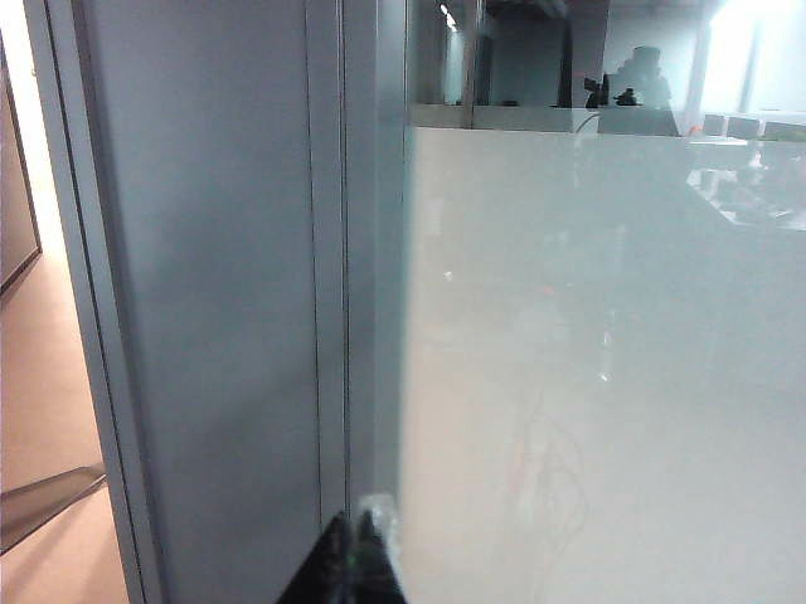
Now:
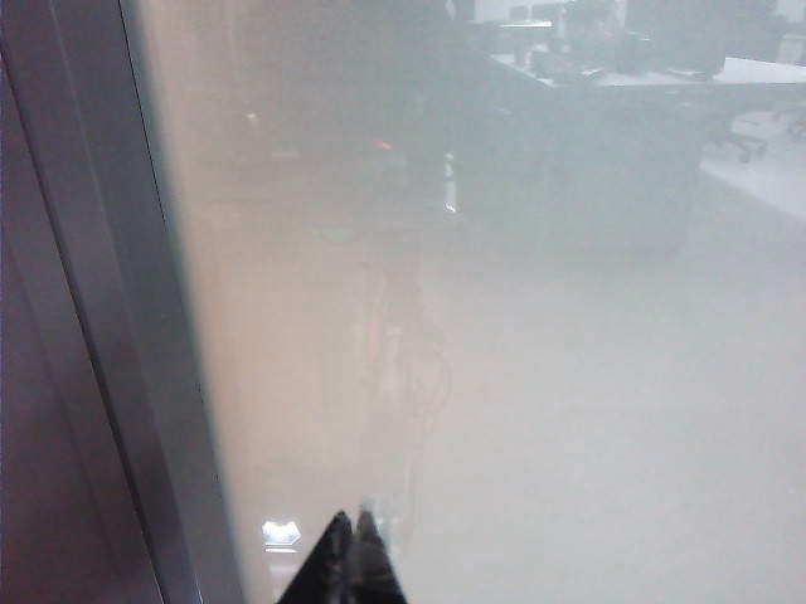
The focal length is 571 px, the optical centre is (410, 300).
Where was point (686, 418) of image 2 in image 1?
out of view
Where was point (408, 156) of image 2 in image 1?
[562, 432]
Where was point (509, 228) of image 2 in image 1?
[627, 490]
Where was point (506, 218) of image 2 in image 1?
[626, 484]
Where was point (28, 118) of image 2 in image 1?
[348, 383]
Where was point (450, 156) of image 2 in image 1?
[590, 438]
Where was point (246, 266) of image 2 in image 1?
[446, 470]
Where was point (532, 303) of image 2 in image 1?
[640, 543]
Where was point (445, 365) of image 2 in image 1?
[571, 568]
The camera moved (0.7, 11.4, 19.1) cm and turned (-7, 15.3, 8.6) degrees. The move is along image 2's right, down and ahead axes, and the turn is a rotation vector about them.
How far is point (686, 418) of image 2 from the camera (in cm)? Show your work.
Same point in image 1: out of view, so can't triangulate
Depth ≈ 34.2 cm
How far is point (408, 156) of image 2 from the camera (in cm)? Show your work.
Same point in image 1: (562, 432)
Lens distortion: small
Corrected for the turn = (562, 432) rotated by (7, -15.3, -8.6) degrees = (417, 345)
Shift in y = 345 - 156 = 189 px
Pixels from centre = 345 - 300 = 45 px
Depth = (focal length * move down - pixels from centre * move ahead) / shift = (571 * 11.4 - 45 * 19.1) / 189 = (6509.4 - 859.5) / 189 = 5649.9 / 189 = 29.9 cm
